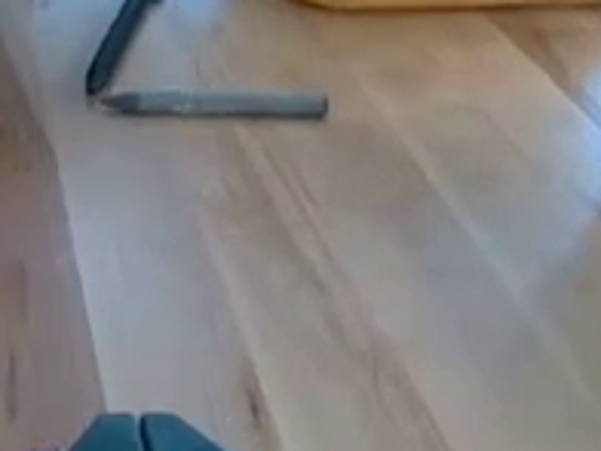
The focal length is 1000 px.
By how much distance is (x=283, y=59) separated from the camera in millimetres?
439

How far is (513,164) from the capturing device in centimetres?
40.0

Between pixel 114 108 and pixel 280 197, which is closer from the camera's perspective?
pixel 280 197

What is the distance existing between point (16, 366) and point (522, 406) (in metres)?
0.139

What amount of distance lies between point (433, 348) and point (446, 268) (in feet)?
0.132

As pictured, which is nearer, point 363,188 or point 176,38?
point 363,188

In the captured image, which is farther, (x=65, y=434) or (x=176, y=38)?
(x=176, y=38)

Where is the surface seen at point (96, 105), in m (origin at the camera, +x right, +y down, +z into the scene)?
(-0.078, -0.046, 0.380)

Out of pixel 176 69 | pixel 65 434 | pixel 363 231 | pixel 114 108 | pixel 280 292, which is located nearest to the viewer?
pixel 65 434

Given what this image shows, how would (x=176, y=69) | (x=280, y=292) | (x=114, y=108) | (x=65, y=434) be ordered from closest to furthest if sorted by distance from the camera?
(x=65, y=434) < (x=280, y=292) < (x=114, y=108) < (x=176, y=69)

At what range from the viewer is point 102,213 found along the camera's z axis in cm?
32.5

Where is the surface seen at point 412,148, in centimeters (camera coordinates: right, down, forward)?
(3.9, -2.8, 39.6)

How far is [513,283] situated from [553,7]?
0.234 metres

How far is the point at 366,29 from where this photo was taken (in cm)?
47.8

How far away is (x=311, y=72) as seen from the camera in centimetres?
43.5

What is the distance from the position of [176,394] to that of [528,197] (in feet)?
0.555

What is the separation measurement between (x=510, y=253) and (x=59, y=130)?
0.161 meters

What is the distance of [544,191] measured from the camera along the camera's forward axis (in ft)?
1.271

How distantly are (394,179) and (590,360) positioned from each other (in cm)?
9.7

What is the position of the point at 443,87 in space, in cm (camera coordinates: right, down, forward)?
(5.6, -5.7, 44.3)

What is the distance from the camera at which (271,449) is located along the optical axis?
0.843 feet

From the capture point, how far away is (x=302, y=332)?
0.297 meters

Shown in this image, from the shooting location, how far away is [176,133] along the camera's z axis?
0.374 metres
